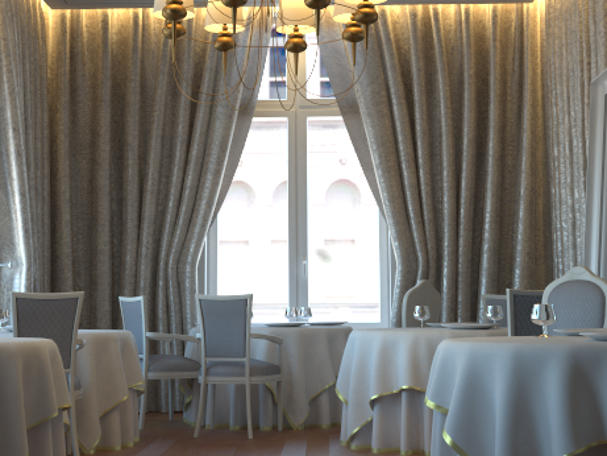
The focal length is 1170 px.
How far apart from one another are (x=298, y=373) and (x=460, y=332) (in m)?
2.14

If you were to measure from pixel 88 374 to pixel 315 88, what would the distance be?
11035mm

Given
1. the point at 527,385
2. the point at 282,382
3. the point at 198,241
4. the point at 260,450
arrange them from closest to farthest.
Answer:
the point at 527,385 < the point at 260,450 < the point at 282,382 < the point at 198,241

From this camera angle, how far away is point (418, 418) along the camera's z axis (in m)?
8.25

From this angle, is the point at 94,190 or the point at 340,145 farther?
the point at 340,145

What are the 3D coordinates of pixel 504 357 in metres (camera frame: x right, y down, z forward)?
(0.90, 0.57, 5.28)

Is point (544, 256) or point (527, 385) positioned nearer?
point (527, 385)

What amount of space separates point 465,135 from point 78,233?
4.05 m

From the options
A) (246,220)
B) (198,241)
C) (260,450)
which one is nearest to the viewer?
(260,450)

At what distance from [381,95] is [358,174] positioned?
6939 millimetres

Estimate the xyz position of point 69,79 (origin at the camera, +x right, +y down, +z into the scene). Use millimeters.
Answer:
(-2401, -1515, 11853)

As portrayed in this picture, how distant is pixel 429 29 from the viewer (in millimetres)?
11982

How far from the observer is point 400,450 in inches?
322

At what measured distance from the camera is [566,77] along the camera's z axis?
10726mm

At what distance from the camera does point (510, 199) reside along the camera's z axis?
39.0ft

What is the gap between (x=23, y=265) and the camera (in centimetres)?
1048

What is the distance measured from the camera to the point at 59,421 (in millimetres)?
6384

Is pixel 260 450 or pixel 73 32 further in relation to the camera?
pixel 73 32

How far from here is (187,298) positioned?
1149 cm

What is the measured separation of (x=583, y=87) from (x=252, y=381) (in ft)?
12.6

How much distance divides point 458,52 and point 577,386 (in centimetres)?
731

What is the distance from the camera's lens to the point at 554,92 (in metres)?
11.2

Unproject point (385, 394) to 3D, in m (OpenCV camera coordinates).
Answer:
(0.57, 1.15, 8.28)
